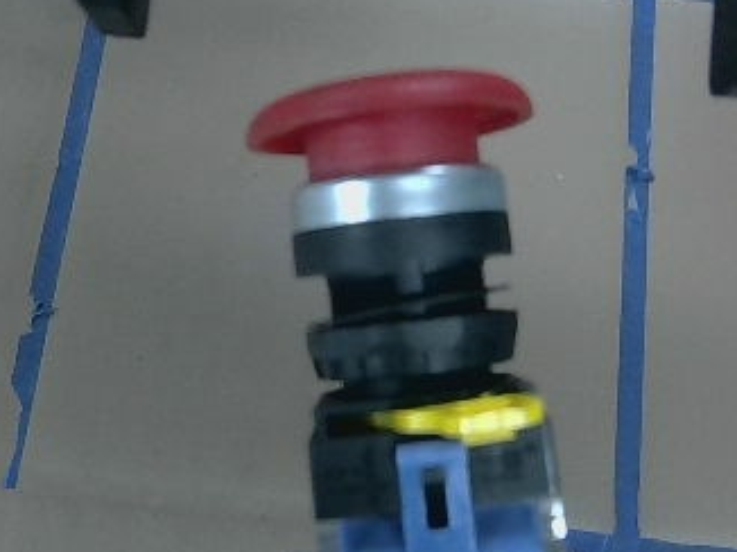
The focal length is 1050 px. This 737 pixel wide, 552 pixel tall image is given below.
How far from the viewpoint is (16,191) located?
434 millimetres

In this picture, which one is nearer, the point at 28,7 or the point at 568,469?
the point at 568,469

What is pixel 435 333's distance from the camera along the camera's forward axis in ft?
0.41

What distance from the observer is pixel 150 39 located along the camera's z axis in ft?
1.49

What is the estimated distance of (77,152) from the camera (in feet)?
1.44

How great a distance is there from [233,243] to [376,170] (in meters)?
0.31

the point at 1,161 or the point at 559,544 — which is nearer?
the point at 559,544

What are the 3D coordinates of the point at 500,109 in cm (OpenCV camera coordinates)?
(1.6, -2.1, 13.0)

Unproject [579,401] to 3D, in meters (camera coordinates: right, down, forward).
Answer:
(0.084, 0.050, 0.420)

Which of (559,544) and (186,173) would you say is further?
(186,173)

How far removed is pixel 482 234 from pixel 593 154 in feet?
1.10

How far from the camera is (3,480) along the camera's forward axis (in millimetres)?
403

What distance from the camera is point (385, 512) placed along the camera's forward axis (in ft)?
0.40

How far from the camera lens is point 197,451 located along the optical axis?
0.41 m

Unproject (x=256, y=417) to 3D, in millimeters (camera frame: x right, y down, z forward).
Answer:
(-44, 56, 413)

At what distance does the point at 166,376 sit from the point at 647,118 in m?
0.23

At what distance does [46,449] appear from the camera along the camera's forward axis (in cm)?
40.7

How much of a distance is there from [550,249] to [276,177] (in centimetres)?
11.8

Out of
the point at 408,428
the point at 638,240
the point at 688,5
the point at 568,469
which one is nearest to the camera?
the point at 408,428

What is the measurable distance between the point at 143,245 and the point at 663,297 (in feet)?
0.70

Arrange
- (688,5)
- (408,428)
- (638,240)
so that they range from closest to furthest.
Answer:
(408,428) < (638,240) < (688,5)

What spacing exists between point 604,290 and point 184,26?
214 millimetres

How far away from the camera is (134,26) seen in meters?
0.14
